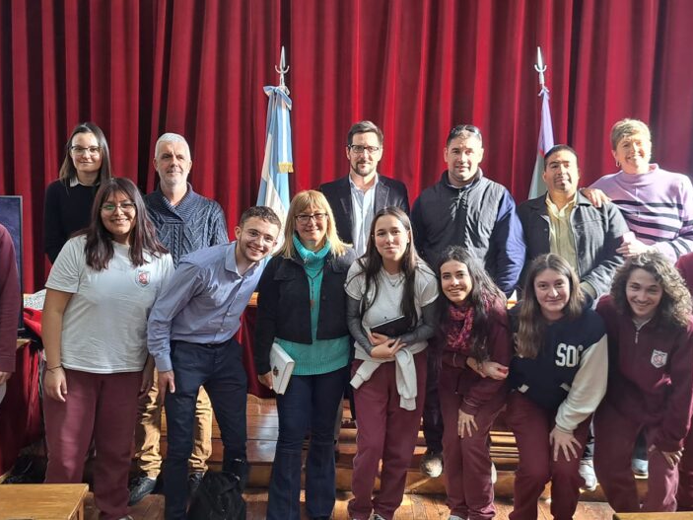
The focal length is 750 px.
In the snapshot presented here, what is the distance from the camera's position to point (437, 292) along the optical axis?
260cm

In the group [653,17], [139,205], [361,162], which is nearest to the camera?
[139,205]

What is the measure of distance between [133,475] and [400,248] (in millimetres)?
1580

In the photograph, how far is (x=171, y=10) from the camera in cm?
430

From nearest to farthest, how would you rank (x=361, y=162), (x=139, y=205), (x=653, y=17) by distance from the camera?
1. (x=139, y=205)
2. (x=361, y=162)
3. (x=653, y=17)

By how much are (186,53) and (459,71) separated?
5.17 feet

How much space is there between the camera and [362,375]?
263 cm

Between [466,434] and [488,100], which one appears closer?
[466,434]

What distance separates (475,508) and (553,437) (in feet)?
1.26

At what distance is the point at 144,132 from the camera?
14.6 feet

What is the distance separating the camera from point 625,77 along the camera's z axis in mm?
4251

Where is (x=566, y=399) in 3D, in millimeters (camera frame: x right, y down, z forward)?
(735, 467, 2544)

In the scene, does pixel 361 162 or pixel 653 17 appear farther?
pixel 653 17

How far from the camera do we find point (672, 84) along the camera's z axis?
4244mm

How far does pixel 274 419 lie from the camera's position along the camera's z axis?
3777 mm

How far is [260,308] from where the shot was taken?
264 centimetres

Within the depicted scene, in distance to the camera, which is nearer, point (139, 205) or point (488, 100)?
point (139, 205)

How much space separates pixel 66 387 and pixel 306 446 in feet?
4.02

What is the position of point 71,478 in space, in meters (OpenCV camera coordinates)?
(-0.96, 0.76, 2.56)

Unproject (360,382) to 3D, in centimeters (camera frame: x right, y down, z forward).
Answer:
(5, 43, 264)

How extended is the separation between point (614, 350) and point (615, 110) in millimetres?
2125

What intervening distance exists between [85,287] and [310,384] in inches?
33.3

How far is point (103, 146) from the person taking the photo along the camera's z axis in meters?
3.06
